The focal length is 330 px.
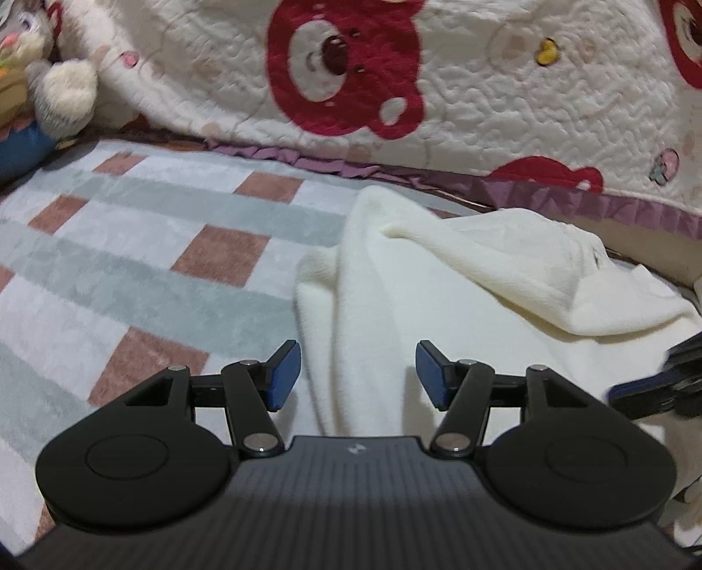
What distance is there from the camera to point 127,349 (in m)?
0.181

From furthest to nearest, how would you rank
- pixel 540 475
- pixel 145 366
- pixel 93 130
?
pixel 93 130 > pixel 145 366 > pixel 540 475

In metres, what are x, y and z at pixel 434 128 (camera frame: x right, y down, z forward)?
(0.102, -0.183, 0.384)

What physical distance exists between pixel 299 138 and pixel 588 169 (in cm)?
41.9

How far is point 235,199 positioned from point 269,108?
0.162 meters

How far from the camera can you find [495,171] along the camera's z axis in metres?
0.407

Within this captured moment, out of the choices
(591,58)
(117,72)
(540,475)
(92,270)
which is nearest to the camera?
(540,475)

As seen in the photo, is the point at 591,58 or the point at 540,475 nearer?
the point at 540,475

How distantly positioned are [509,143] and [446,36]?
6.39 inches

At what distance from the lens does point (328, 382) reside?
189mm

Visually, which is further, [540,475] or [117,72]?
[117,72]

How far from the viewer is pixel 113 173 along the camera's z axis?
13.30 inches

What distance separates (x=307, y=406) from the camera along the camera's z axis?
0.612ft

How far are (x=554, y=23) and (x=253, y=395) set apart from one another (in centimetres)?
48.1

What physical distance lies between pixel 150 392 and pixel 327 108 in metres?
0.403

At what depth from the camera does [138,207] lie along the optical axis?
0.970 ft

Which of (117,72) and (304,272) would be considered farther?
(117,72)

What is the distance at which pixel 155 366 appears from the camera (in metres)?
0.180

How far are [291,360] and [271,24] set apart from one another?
41.5 cm

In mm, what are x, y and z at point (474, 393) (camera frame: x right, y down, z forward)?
(31, 32, 77)

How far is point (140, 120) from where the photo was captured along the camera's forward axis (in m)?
0.417

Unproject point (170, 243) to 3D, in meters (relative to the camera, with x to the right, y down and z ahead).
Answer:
(-0.167, -0.026, 0.266)

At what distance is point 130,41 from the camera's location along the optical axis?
335 millimetres
